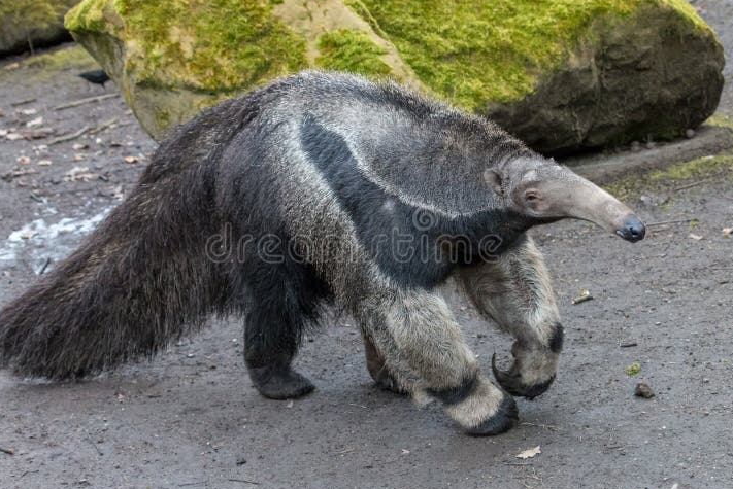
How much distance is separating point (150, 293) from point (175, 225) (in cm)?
50

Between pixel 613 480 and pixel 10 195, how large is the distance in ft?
22.0

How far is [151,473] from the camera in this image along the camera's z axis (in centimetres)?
569

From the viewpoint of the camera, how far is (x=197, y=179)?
6.23 meters

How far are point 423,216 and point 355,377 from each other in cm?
182

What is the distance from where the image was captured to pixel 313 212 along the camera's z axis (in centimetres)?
561

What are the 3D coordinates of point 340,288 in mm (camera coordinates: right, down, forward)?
(-137, 236, 5658)

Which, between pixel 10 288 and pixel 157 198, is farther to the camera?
pixel 10 288

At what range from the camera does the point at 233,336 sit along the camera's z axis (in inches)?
292

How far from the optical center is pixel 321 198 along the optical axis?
219 inches

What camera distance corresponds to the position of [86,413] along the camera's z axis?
6.38 m

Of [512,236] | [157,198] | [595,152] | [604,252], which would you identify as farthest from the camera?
[595,152]

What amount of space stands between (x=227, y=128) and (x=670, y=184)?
3.98 m

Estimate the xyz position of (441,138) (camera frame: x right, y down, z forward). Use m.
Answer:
(0.39, -0.55, 5.48)

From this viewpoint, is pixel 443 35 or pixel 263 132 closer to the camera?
pixel 263 132

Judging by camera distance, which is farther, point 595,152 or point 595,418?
point 595,152

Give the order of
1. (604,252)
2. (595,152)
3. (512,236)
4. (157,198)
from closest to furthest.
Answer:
(512,236) < (157,198) < (604,252) < (595,152)

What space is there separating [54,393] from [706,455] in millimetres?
3888

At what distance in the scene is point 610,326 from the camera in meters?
6.71

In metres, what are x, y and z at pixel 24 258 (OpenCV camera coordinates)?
(-2.78, 0.12, 8.62)

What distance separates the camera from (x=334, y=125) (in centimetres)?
566

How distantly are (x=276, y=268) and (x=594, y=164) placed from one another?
12.6ft

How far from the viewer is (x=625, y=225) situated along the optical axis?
4619 mm
